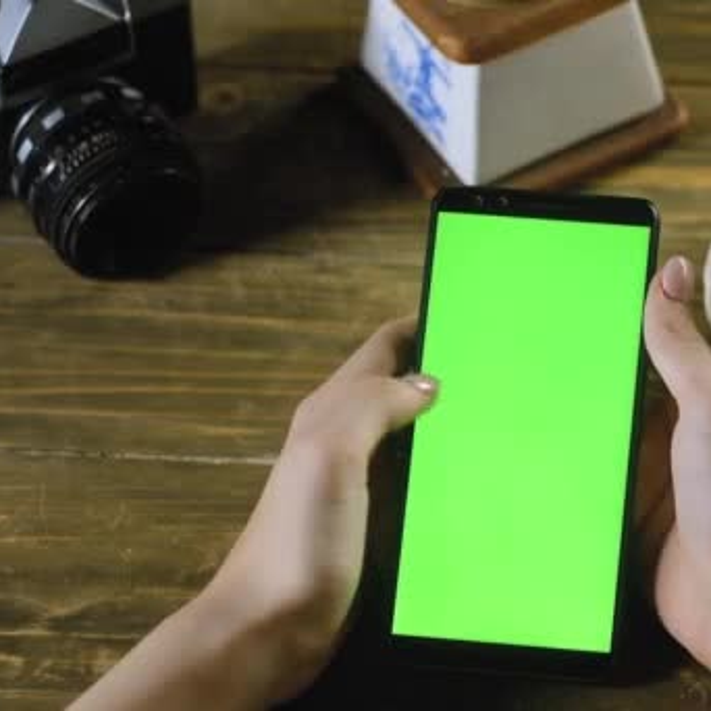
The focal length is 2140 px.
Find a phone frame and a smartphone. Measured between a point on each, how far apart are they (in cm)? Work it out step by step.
Phone frame: pixel (404, 445), depth ~ 70.0 cm
Smartphone: pixel (522, 433), depth ~ 70.2 cm
Offset across the image ~ 3.9 cm
Depth offset = 70.2 - 70.0 = 0.2 cm
Distance = sqrt(offset across the image**2 + depth offset**2) = sqrt(3.9**2 + 0.2**2) = 3.9 cm
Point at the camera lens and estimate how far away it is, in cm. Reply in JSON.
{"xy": [107, 179], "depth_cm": 75.4}
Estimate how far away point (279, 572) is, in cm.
67.1
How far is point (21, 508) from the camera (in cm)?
73.4
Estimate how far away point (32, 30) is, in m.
0.754
